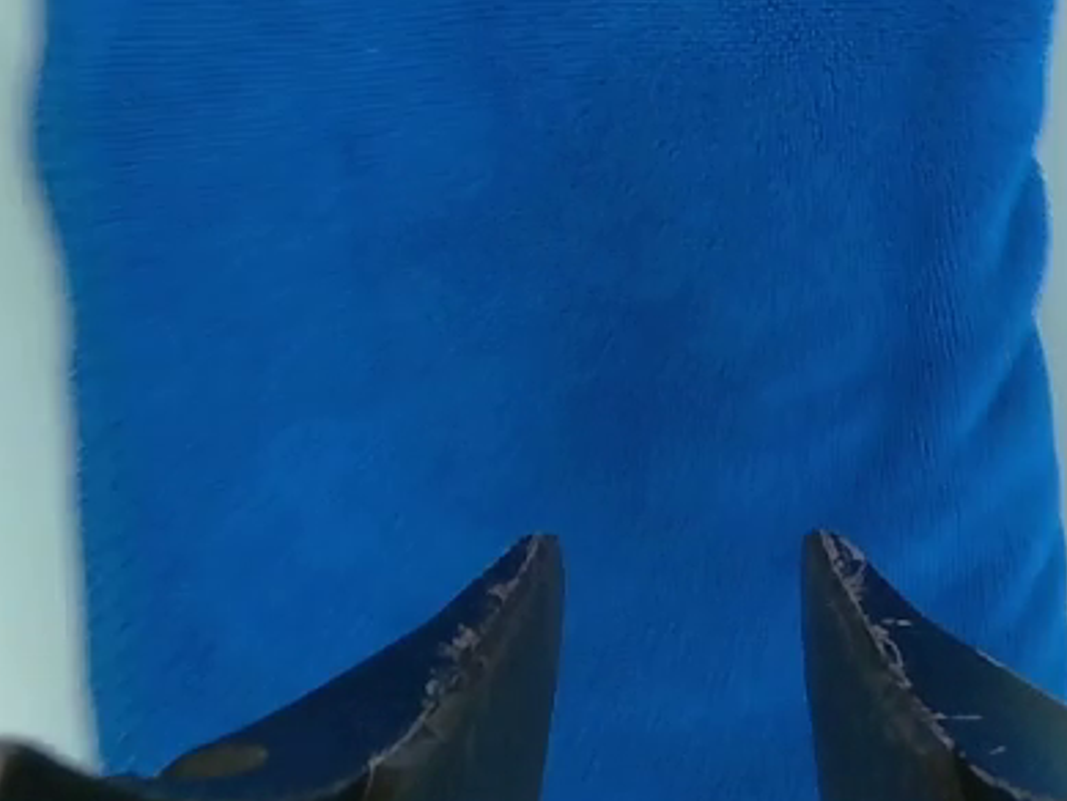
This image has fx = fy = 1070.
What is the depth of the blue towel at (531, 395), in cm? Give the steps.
True size ≈ 16.2 cm
Endpoints: (73, 401), (1046, 389)
Size in the image = √((1046 − 73)² + (401 − 389)²) = 973 px
Distance = focal length × true size ÷ size in the image = 1070 × 16.2 ÷ 973 = 17.8 cm
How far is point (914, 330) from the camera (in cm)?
18.0
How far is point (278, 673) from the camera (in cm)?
17.6
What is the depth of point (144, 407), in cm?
17.2
